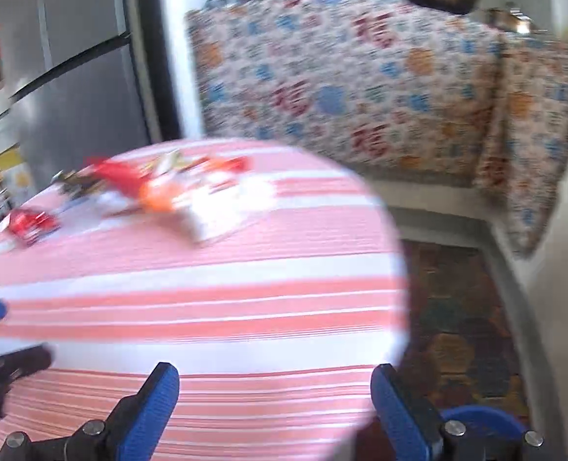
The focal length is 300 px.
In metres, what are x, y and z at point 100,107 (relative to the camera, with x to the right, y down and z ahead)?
(-0.640, -0.474, 0.871)

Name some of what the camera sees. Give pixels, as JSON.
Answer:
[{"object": "blue bin", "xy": [485, 427]}]

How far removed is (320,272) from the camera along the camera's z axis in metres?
0.235

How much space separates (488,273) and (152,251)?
3.328ft

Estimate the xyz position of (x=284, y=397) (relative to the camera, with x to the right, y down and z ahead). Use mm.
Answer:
(1, 92, 149)

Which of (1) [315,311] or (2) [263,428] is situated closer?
(2) [263,428]

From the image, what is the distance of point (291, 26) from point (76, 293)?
826 mm

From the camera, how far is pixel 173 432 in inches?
5.03

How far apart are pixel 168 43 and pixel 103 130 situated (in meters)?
0.429

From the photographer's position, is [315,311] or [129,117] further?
[129,117]

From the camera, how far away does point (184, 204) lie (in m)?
0.273

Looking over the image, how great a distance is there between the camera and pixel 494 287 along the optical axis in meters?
0.789

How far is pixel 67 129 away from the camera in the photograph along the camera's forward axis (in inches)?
37.16

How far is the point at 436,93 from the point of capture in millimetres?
729

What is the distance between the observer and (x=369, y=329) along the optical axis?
18.8cm

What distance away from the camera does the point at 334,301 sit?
210 millimetres

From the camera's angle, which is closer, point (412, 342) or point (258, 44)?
point (412, 342)

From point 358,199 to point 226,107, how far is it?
0.703m
